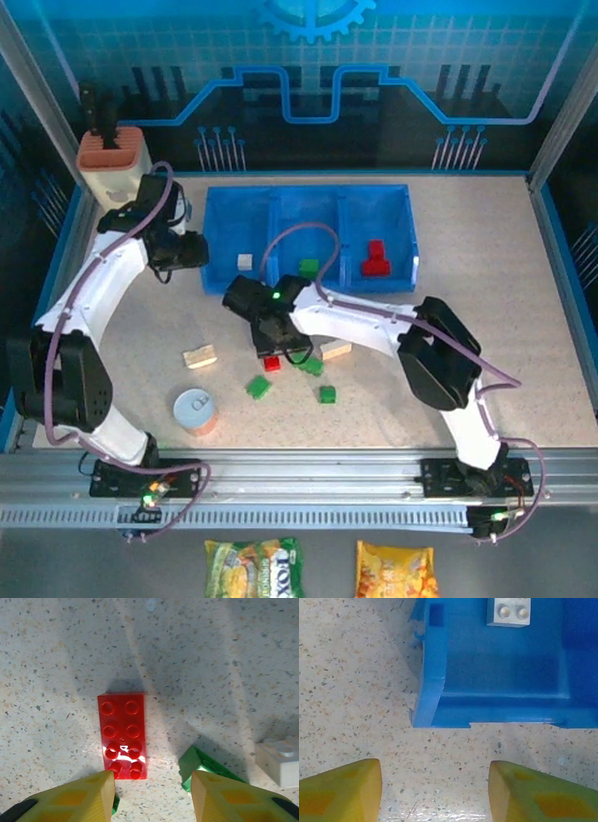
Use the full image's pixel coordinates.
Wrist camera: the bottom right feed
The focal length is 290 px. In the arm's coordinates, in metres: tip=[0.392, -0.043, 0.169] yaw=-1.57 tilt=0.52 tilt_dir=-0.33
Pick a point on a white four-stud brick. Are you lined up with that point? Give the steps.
White four-stud brick: at (510, 605)
Where the gripper would land: (403, 712)
Gap right in the image ≈ 0.086 m
Gap up in the image ≈ 0.090 m
Image right, in the arm's axes = (cos(yaw), sin(yaw)) = (cos(-1.57), sin(-1.57)) = (0.001, -1.000)
Image up, in the arm's axes = (-sin(yaw), cos(yaw)) = (1.000, 0.001)
Move = gap right · image right + gap up · image up = 0.086 · (0.001, -1.000) + 0.090 · (1.000, 0.001) = (0.090, -0.086) m
Target = tip + move = (0.392, -0.043) + (0.090, -0.086) = (0.482, -0.129) m
Length of the move = √(0.090² + (-0.086)²) = 0.124 m
Lined up (within 0.02 m)? 0.124 ≥ 0.02, so no
